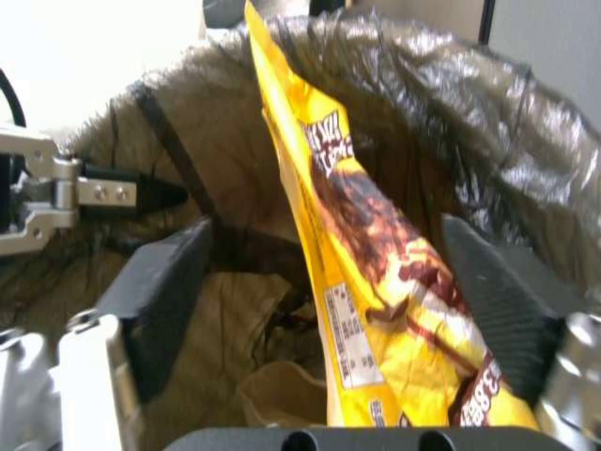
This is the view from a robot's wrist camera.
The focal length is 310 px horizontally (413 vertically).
From the point at 116,22, how far is the point at 104,183 (m)? Answer: 0.395 meters
So which is further, the point at 104,183 or the point at 84,74? Answer: the point at 84,74
If I'm looking through this camera, how far away is the point at 86,80 (m)? Answer: 0.430 meters
Straight-line distance, the point at 86,80 to the point at 554,51 (m)? Answer: 0.780 meters
Between the point at 554,51 and the point at 30,61, which is nearer the lens? Answer: the point at 30,61
How far away from the viewer does the point at 116,22 sit (m)? Answer: 0.436 meters
